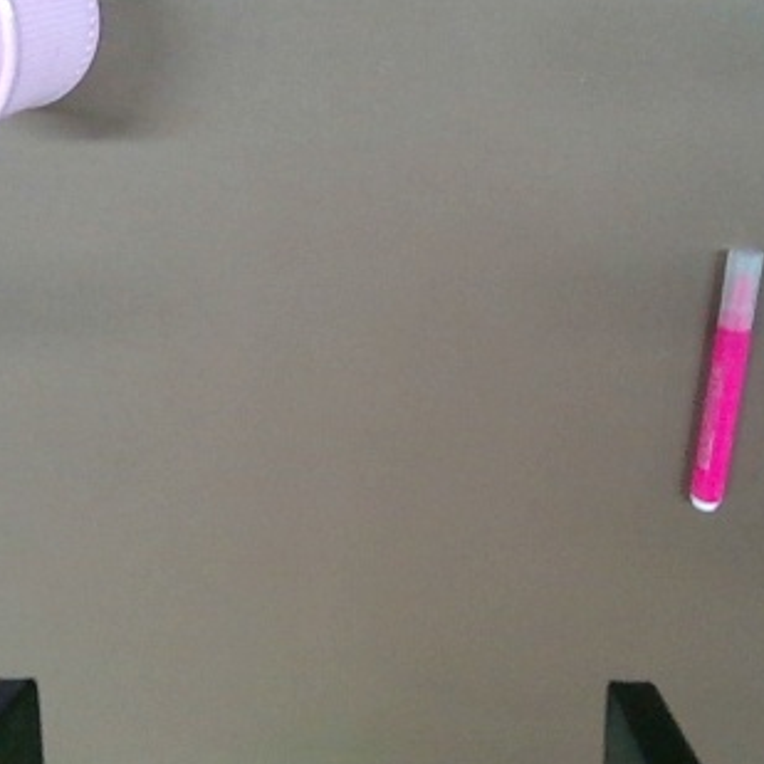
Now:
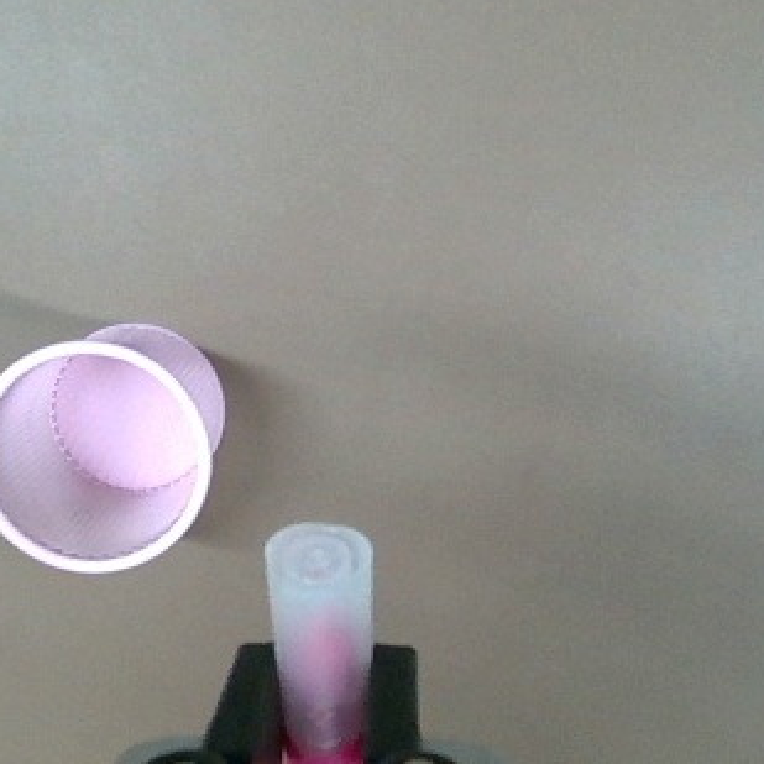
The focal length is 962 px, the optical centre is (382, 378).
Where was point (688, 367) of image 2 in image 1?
out of view
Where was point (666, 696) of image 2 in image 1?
[695, 169]
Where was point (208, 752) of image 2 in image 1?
on the gripper
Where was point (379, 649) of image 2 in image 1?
on the gripper
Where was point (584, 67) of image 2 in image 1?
out of view
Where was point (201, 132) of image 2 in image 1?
out of view
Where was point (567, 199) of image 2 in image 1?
out of view
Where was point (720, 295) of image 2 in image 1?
out of view
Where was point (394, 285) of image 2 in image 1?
out of view
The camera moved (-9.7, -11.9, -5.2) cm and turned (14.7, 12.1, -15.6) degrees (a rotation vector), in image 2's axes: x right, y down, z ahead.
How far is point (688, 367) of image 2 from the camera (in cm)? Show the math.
Match in image 1: out of view, so can't triangulate
Depth ~ 46.8 cm
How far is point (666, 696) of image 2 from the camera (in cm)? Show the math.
Match in image 1: (695, 169)
Lens distortion: small
Corrected for the turn = (695, 169) rotated by (-14.7, -12.1, 15.6) degrees = (490, 480)
Shift in y = 480 - 696 = -216 px
Pixels from centre = 480 - 378 = 102 px
Depth = (focal length * move down - pixels from centre * move ahead) / shift = (962 * (-11.9) - 102 * (-5.2)) / (-216) = (-11447.8 - (-530.4)) / (-216) = -10917.4 / (-216) = 50.5 cm
